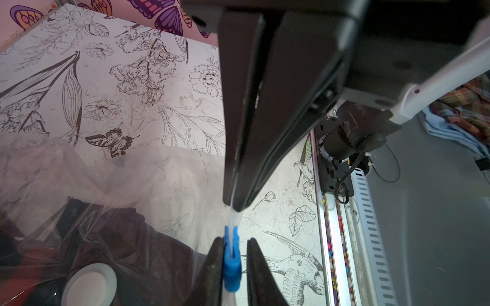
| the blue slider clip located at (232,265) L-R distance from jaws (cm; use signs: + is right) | -0.3 |
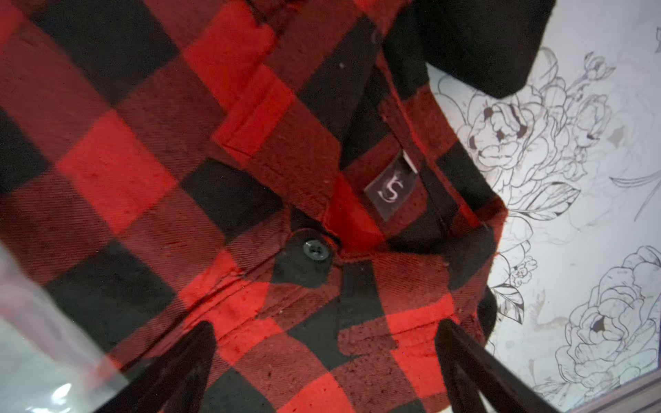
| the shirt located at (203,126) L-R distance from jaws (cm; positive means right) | -5.5 |
